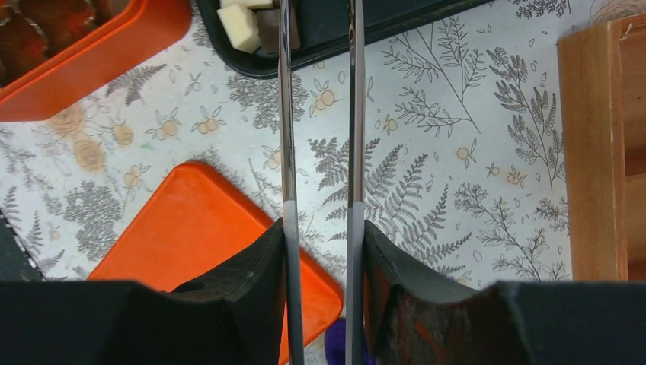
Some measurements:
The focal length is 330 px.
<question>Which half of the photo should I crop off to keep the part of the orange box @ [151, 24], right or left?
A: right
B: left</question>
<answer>A</answer>
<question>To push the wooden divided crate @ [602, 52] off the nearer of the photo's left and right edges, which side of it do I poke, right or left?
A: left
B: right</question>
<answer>A</answer>
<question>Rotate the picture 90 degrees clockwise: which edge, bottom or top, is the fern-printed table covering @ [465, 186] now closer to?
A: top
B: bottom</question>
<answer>B</answer>
